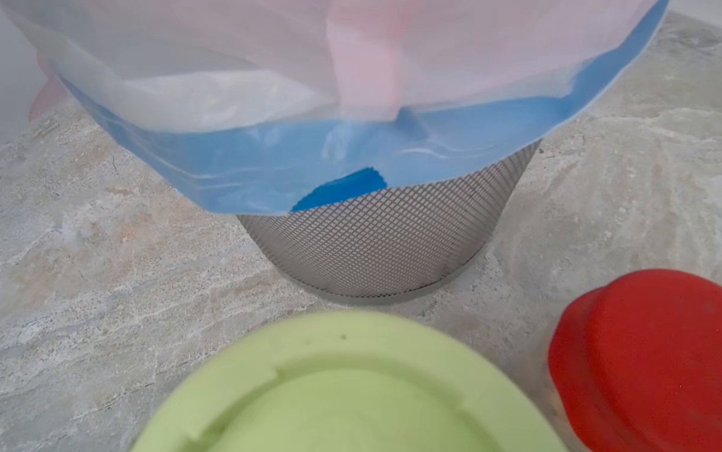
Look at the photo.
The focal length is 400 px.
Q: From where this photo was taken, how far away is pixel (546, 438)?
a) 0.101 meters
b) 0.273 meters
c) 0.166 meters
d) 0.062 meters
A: d)
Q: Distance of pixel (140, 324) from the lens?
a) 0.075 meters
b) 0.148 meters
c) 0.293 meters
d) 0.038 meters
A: c)
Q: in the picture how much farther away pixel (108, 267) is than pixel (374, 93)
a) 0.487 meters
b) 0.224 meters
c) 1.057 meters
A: b)
